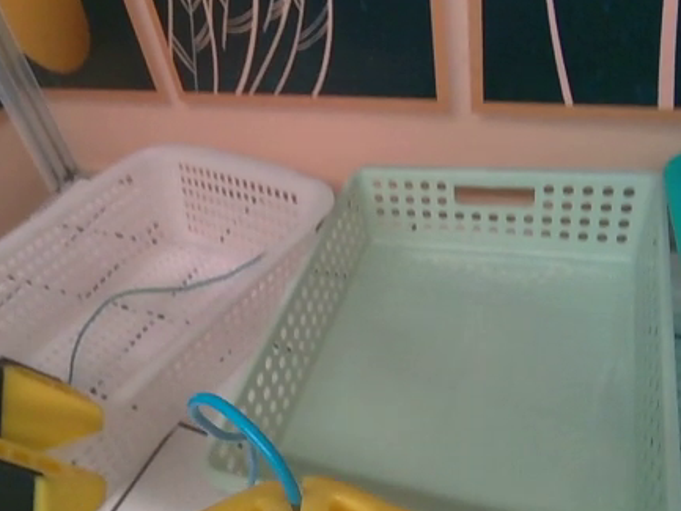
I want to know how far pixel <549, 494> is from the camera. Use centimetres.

39.7 centimetres

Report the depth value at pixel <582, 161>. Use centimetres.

57.6 centimetres

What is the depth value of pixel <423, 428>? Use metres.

0.450 metres

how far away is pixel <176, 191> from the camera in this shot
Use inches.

25.7 inches

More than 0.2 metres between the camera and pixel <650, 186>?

yes

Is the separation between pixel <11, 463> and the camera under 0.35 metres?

yes

